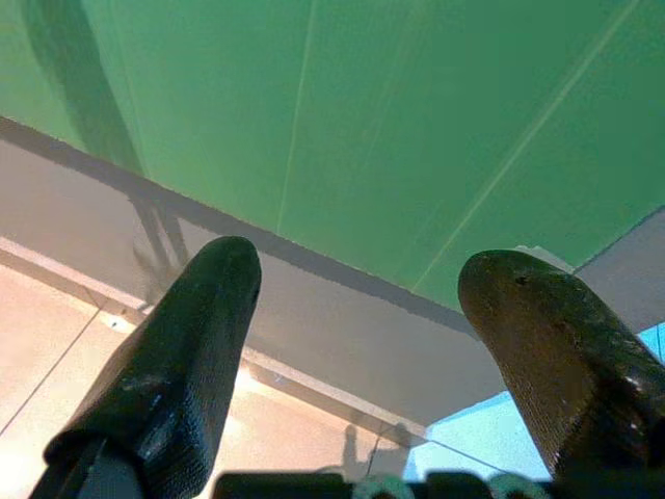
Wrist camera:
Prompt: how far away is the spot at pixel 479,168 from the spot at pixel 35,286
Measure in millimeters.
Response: Straight line: 834 mm.

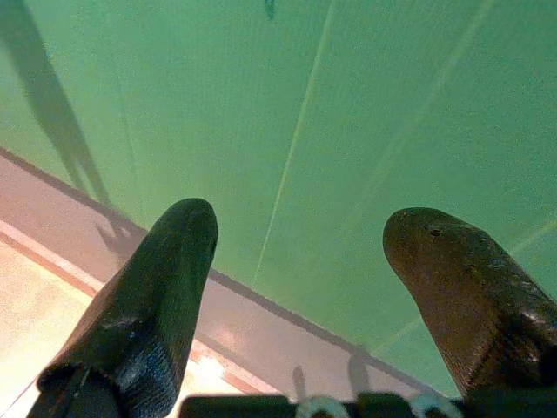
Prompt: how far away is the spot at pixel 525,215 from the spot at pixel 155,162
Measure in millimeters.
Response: Straight line: 213 mm.

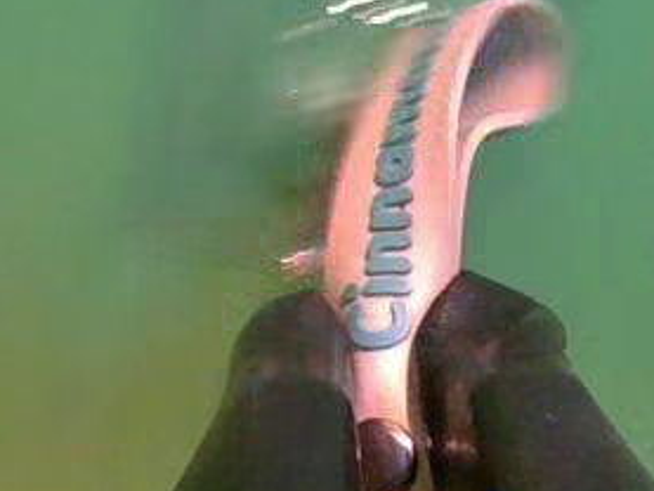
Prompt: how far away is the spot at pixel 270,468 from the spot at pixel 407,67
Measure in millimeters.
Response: Straight line: 47 mm.

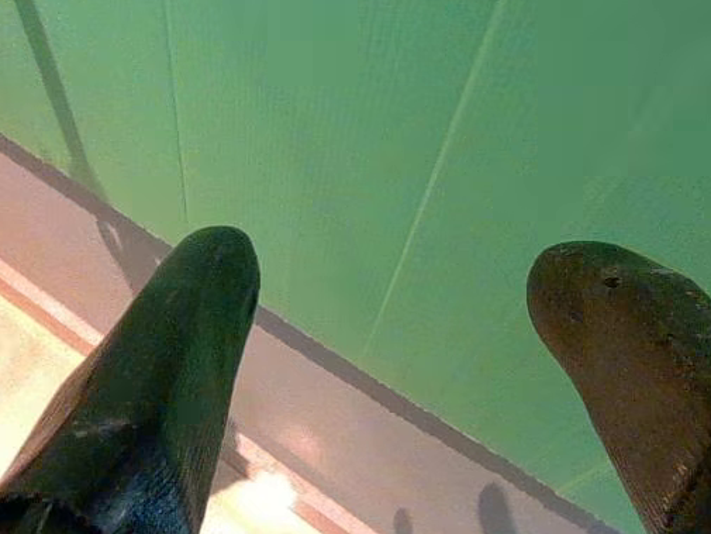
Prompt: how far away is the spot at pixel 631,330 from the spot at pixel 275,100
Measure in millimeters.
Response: Straight line: 146 mm.

